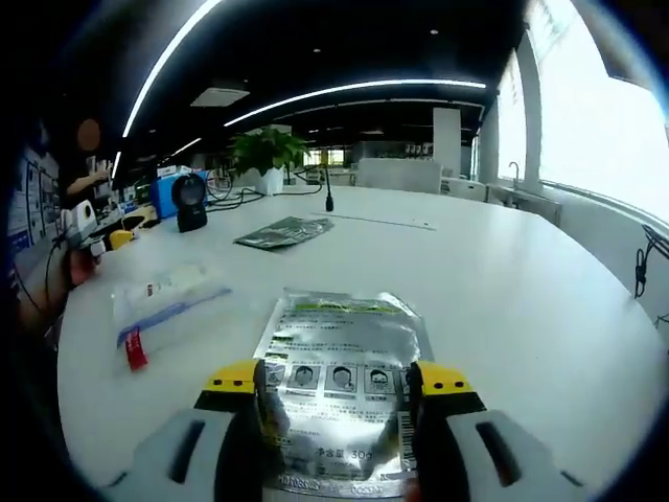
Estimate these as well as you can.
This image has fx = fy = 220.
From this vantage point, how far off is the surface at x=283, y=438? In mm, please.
About 74 millimeters.
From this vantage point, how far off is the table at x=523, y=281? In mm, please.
About 212 millimeters.
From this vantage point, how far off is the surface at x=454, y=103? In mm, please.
About 3554 millimeters.
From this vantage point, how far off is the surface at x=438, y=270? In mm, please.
About 244 millimeters.
